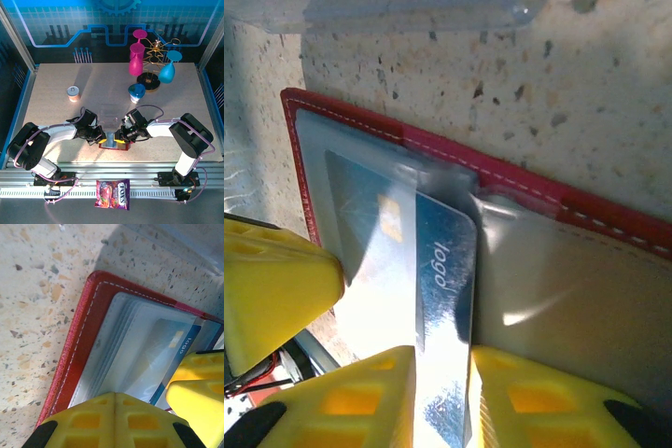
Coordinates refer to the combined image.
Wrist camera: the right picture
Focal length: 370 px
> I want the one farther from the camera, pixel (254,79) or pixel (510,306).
Pixel (254,79)
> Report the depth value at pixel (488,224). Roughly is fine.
7 centimetres
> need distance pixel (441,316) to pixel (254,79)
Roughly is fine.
13 centimetres
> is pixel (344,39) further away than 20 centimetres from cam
Nope
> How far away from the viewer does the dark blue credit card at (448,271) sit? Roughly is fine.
8 centimetres
